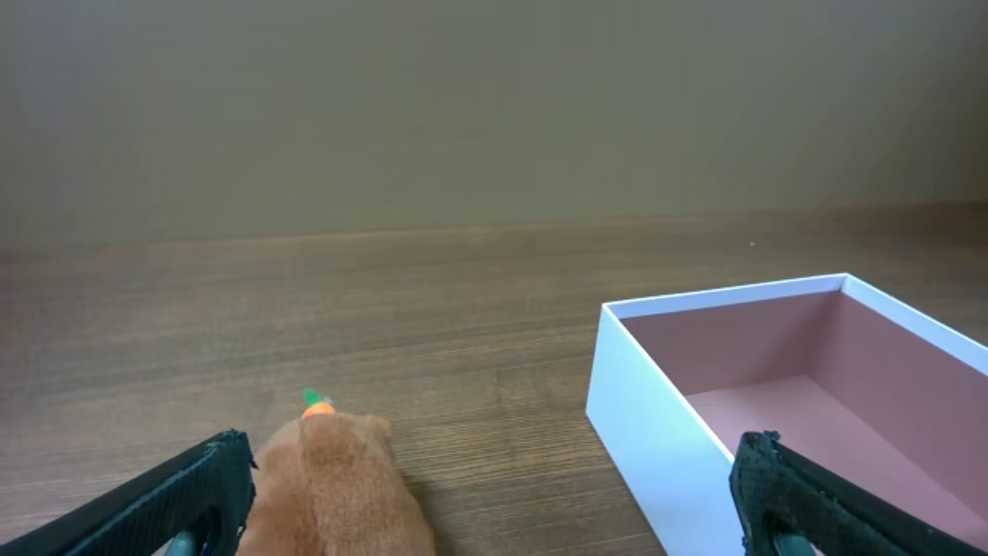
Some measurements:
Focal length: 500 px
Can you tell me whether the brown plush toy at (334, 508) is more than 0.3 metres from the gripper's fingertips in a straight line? No.
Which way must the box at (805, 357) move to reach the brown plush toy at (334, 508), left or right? Left.
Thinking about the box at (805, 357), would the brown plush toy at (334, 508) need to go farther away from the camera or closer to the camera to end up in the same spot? Farther.
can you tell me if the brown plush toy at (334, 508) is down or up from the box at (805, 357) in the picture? Down.
